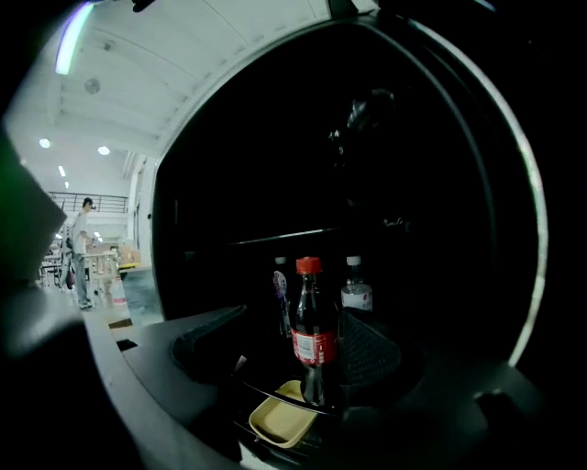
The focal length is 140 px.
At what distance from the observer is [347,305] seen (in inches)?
10.12

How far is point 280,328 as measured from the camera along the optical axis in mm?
364

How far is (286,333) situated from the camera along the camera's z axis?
354 mm

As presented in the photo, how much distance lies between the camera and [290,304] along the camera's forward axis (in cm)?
36.0

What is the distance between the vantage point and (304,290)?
157 mm

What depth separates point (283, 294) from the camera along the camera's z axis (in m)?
0.36

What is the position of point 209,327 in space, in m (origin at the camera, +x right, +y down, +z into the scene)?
(-0.040, 0.044, 0.053)

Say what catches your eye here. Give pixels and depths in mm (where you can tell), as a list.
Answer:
- cola bottle (314, 336): 138 mm
- yellow tray (280, 418)

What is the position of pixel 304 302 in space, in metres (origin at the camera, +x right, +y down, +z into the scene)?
(0.013, 0.079, 0.152)

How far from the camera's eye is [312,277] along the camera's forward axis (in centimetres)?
15.7

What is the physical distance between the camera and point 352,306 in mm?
248
